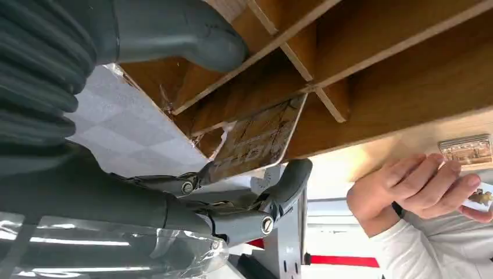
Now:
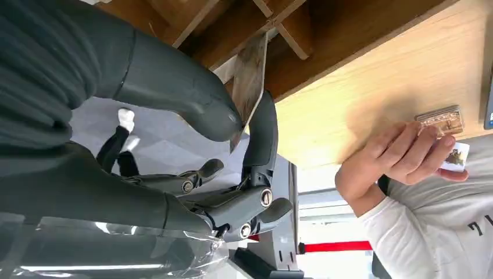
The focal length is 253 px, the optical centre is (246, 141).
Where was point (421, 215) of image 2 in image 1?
[438, 243]
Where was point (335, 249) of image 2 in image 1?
[342, 263]
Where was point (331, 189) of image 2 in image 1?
[344, 198]
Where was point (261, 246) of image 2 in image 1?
[266, 255]
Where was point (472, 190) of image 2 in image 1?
out of view
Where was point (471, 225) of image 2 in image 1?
[492, 259]
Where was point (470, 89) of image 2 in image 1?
out of view
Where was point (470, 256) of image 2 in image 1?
out of view
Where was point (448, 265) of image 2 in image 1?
out of view
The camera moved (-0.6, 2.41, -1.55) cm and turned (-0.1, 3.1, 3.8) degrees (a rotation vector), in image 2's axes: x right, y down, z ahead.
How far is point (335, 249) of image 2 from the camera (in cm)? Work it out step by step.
In image 1: (342, 263)
Lens distortion: small
Without the rotation = (342, 263) rotated by (0.1, -3.1, -3.8) degrees = (334, 254)
Shift in y = 254 − 249 = 5 px, too small to triangulate
Estimated depth ≈ 145.8 cm
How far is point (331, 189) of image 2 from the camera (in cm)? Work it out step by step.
In image 1: (344, 198)
Lens distortion: small
Without the rotation = (344, 198) rotated by (0.1, -3.1, -3.8) degrees = (332, 190)
Shift in x = 332 − 331 = 1 px, too small to triangulate
Estimated depth ≈ 370.1 cm
